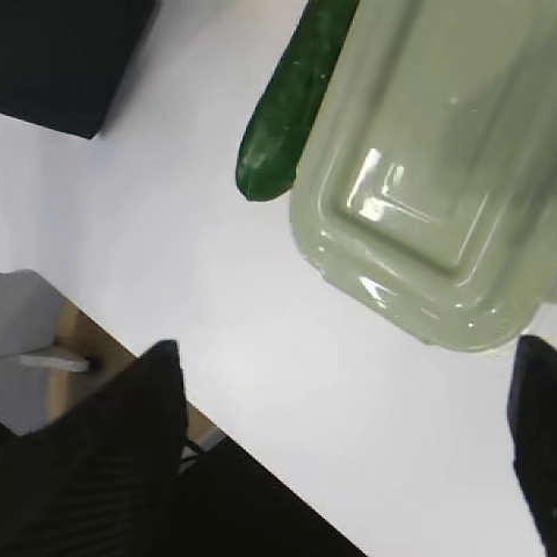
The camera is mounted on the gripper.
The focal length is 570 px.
1. Is the cucumber at (283,118) beyond where the jaws end up after a 8cm advance along their pointing direction?
Yes
2. by how far is the cucumber at (283,118) above or below the gripper axis in the wrist cam image
Up by 2.6cm
3. For alignment with the cucumber at (283,118), is a rightward move of the end effector required?
No
